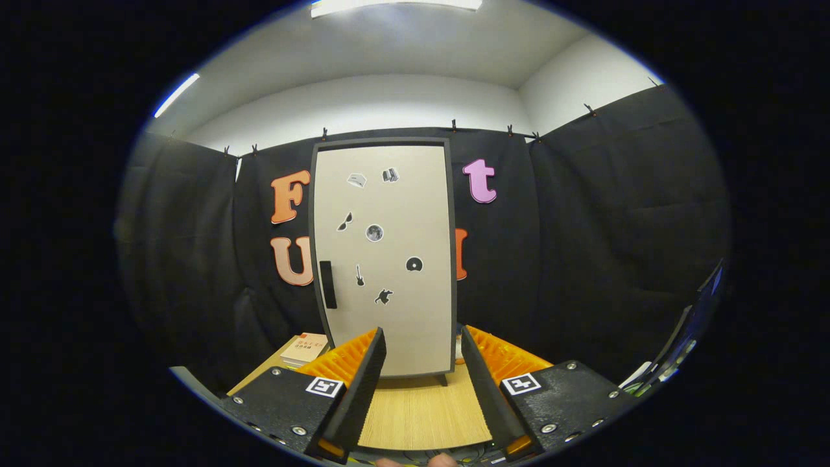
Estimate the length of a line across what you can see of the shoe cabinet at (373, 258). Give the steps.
True size ~ 38.4 cm
Opposite edges: (311, 260), (455, 256)
Apparent size = sqrt((455 - 311)**2 + (260 - 256)**2) = 144 px
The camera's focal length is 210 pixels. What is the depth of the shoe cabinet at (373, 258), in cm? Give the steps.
Distance from the camera = focal length * true size / apparent size = 210 * 38.4 / 144 = 56.0 cm
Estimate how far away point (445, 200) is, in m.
0.547
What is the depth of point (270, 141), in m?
1.024
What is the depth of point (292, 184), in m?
0.977
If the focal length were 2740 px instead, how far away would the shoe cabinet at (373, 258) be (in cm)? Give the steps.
Distance from the camera = focal length * true size / apparent size = 2740 * 38.4 / 144 = 730.7 cm
